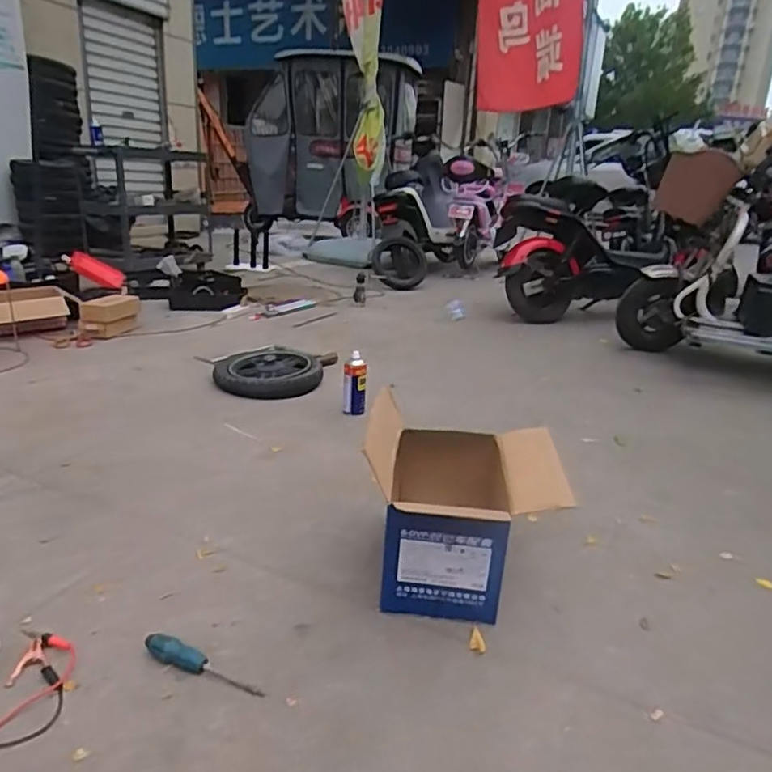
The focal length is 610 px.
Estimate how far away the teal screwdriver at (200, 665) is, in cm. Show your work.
Edges: (147, 651), (263, 692)
Physical size across the line of sight ≈ 17.1 cm
Apparent size = √((263 - 147)² + (692 - 651)²) = 123 px
Distance from the camera = focal length × physical size / apparent size = 610 × 17.1 / 123 = 84.8 cm
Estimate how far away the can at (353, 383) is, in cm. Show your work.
Edges: (355, 350), (353, 415)
Physical size across the line of sight ≈ 18.8 cm
Apparent size = √((355 - 353)² + (415 - 350)²) = 65 px
Distance from the camera = focal length × physical size / apparent size = 610 × 18.8 / 65 = 176.4 cm
